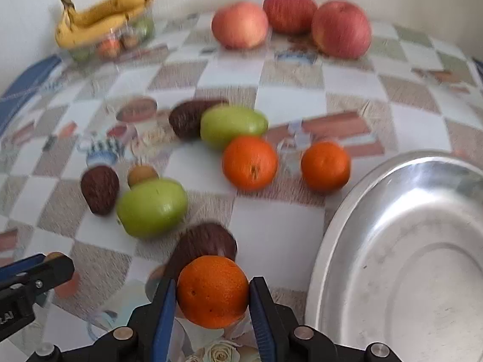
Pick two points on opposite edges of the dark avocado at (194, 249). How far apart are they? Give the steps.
Physical span ≈ 4.1 cm
Endpoints: (169, 258), (232, 236)
Span in the image = √((232 - 169)² + (258 - 236)²) = 67 px
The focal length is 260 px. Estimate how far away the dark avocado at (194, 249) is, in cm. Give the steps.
Depth = focal length · physical span / span in the image = 260 · 4.1 / 67 = 15.9 cm
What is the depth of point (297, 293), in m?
0.16
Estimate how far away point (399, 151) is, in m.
0.17
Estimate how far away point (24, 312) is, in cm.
9.7
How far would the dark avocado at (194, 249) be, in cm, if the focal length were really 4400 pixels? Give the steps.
Depth = focal length · physical span / span in the image = 4400 · 4.1 / 67 = 269.3 cm
